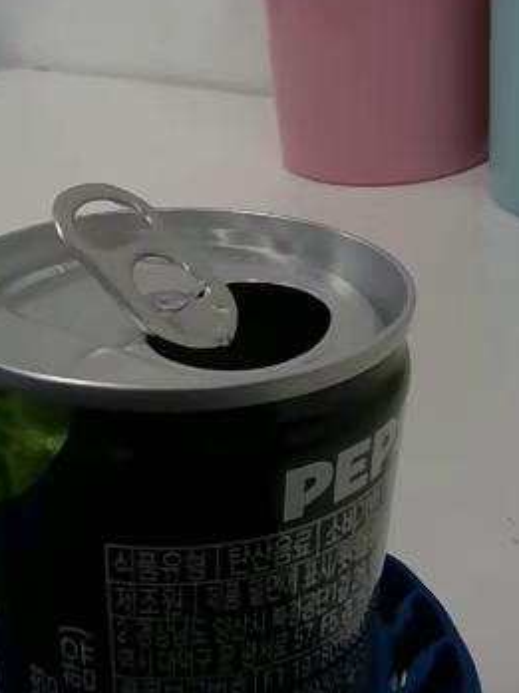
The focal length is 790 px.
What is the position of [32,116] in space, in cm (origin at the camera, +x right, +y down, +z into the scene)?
(-23.6, -24.0, 78.5)

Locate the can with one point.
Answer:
(179,534)

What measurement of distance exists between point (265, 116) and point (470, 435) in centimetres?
45.8

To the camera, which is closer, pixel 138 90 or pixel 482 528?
pixel 482 528

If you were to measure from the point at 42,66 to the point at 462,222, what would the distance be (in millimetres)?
717

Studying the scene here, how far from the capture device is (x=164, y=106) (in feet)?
2.47

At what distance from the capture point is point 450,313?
0.37m

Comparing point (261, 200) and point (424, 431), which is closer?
point (424, 431)

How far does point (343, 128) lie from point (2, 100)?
1.746 ft

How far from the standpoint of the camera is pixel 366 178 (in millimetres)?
510

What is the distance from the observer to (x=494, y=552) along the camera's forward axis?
24.8 cm

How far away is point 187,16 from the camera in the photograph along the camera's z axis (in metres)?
0.76

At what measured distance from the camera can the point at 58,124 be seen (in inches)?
29.13

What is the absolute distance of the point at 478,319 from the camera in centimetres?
36.3

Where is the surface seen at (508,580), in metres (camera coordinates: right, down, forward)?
(0.071, 0.067, 0.239)

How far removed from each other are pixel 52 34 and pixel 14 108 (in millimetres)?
165

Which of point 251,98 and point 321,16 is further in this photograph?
point 251,98

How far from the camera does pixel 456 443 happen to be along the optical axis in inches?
11.53
